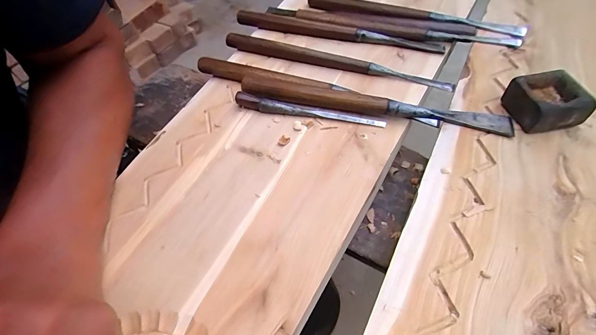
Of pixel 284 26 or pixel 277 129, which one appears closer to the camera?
pixel 277 129

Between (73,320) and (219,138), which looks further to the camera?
(219,138)

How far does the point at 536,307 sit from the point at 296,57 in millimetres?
308

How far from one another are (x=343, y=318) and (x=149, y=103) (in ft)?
2.084

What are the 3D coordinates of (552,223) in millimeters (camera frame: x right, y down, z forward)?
(179, 39, 230)

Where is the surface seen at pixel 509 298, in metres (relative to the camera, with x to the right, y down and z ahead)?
(0.131, 0.081, 0.201)

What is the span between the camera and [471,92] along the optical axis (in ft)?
1.031

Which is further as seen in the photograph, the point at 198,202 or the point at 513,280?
the point at 198,202

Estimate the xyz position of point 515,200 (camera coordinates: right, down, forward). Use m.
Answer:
(0.161, 0.024, 0.242)

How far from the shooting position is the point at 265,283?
0.226m

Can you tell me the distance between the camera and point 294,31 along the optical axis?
0.407m

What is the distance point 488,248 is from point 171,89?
1.414 feet

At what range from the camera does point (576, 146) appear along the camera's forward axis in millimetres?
268

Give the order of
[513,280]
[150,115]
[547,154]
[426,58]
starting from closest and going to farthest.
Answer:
[513,280] → [547,154] → [426,58] → [150,115]

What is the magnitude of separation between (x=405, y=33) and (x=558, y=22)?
6.69 inches

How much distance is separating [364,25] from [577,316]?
339mm

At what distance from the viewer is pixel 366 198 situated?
0.869ft

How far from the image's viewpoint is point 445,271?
217 mm

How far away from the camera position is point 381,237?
0.993 feet

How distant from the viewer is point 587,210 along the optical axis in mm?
235

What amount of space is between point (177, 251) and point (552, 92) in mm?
339

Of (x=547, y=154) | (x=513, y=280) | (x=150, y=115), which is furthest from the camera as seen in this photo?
(x=150, y=115)

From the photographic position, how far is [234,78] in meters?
0.350
